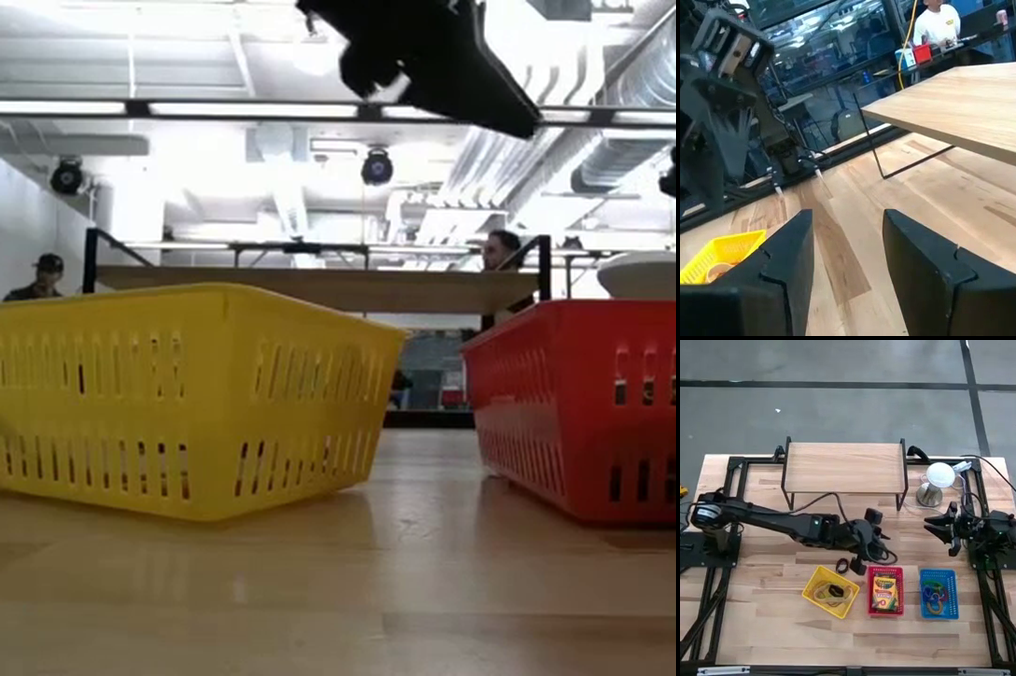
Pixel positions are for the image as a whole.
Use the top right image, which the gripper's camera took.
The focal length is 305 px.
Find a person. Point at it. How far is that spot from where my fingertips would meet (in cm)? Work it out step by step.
Where the fingertips would meet: at (855, 221), depth ≈ 10.9 cm
Person: at (937, 21), depth ≈ 231.7 cm
Ahead = object depth − fingertip depth = 231.7 − 10.9 = 220.8 cm
Right of the fingertips ≈ 84.8 cm
Down from the fingertips ≈ -115.7 cm
Total distance = √(ahead² + right² + down²) = √(220.8² + 84.8² + (-115.7)²) = 263.3 cm
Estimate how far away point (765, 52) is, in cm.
23.8
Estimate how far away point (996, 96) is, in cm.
32.1
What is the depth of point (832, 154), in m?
0.830
